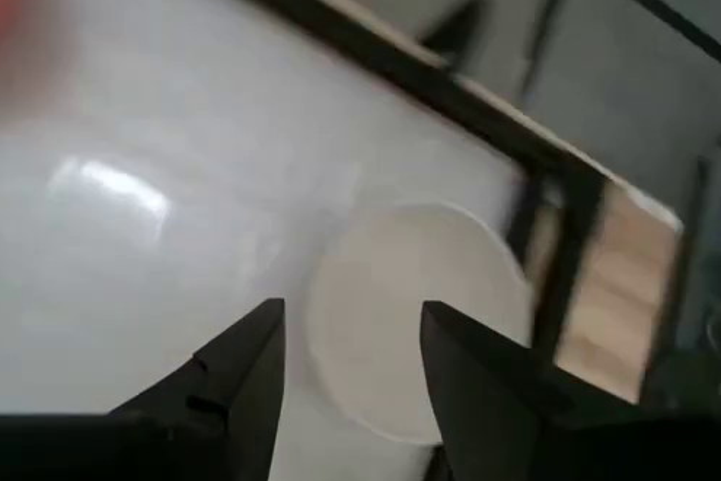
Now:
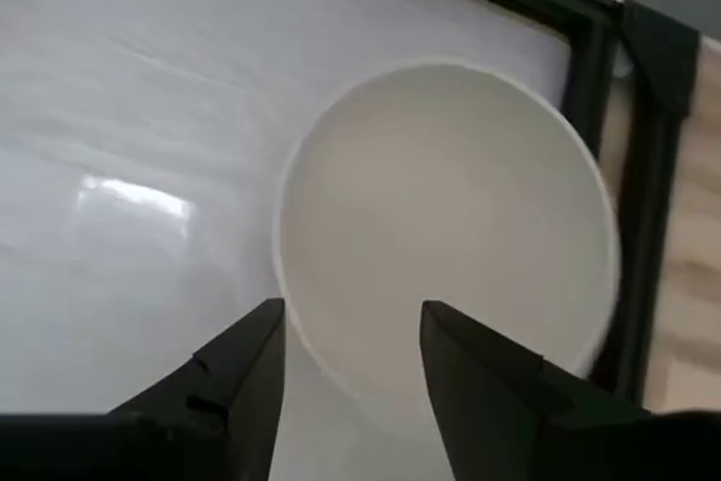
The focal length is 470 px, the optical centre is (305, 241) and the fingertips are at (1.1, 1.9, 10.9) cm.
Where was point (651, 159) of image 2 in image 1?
[567, 263]
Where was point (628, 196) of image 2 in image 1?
[549, 287]
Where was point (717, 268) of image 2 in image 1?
[602, 347]
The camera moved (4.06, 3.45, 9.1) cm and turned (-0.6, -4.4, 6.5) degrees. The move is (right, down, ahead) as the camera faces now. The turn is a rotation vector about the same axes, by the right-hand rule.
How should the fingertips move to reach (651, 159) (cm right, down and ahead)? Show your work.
Match in image 1: (567, 263)
Lens distortion: small
Corrected for the turn = (567, 263) rotated by (0.6, 4.4, -6.5) degrees = (617, 226)
Disparity in y = 226 - 159 = 67 px
Pixels from centre = 226 - 241 = -15 px
Depth = (focal length * move down - pixels from centre * move ahead) / disparity = (470 * 3.45 - (-15) * 9.1) / 67 = (1621.5 - (-136.5)) / 67 = 1758 / 67 = 26.2 cm
Right of the camera ~ 19.5 cm
Down from the camera ~ -4.6 cm
Offset = (right, down, depth) - fingertips = (19.5, -4.6, 26.2) - (1.1, 1.9, 10.9) = (18.4, -6.5, 15.3) cm
Between the fingers? no
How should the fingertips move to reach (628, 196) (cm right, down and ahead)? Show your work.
Match in image 1: (549, 287)
Lens distortion: small
Corrected for the turn = (549, 287) rotated by (0.6, 4.4, -6.5) degrees = (600, 253)
Disparity in y = 253 - 196 = 57 px
Pixels from centre = 253 - 241 = 12 px
Depth = (focal length * move down - pixels from centre * move ahead) / disparity = (470 * 3.45 - 12 * 9.1) / 57 = (1621.5 - 109.2) / 57 = 1512.3 / 57 = 26.5 cm
Right of the camera ~ 18.4 cm
Down from the camera ~ -2.6 cm
Offset = (right, down, depth) - fingertips = (18.4, -2.6, 26.5) - (1.1, 1.9, 10.9) = (17.3, -4.5, 15.6) cm
Between the fingers? no
